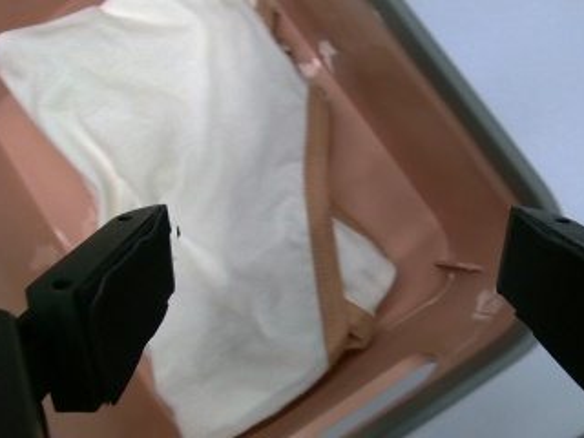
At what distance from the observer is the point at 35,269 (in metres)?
0.206

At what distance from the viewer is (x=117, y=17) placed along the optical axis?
0.218 m

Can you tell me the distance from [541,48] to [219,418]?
254 mm

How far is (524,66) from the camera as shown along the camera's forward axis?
0.204m

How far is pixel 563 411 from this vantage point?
19.0 cm

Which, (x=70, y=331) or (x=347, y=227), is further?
(x=347, y=227)

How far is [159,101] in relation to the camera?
8.28 inches

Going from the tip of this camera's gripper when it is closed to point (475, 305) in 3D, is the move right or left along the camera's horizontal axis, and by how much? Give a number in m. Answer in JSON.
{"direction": "right", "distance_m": 0.059}

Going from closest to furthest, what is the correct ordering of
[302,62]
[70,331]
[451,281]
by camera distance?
[70,331], [451,281], [302,62]

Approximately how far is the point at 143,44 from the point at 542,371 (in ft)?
0.879

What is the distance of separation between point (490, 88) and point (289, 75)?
0.106m

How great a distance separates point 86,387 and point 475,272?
0.159 meters

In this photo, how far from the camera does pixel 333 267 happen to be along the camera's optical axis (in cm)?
19.8

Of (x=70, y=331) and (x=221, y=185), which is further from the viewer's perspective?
(x=221, y=185)

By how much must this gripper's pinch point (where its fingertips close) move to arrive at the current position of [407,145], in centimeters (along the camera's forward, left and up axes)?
(6.9, -4.0, 4.2)

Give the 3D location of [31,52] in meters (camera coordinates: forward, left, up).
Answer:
(0.219, 0.141, 0.091)

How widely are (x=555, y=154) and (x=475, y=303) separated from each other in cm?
10.3

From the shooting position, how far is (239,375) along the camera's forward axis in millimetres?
201

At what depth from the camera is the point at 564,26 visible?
0.203 metres

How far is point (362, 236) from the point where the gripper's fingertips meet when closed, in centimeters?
9.3

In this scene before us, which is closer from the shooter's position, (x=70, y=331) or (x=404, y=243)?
(x=70, y=331)

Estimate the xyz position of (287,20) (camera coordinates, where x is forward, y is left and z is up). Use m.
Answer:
(0.218, 0.002, 0.109)

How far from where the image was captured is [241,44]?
0.207 meters

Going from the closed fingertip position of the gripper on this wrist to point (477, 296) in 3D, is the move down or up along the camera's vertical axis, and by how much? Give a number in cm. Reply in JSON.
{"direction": "down", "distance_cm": 2.4}

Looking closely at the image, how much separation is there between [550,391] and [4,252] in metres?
0.277

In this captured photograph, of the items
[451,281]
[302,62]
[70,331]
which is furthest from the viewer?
[302,62]

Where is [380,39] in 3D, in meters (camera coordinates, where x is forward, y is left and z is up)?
(0.146, -0.033, 0.067)
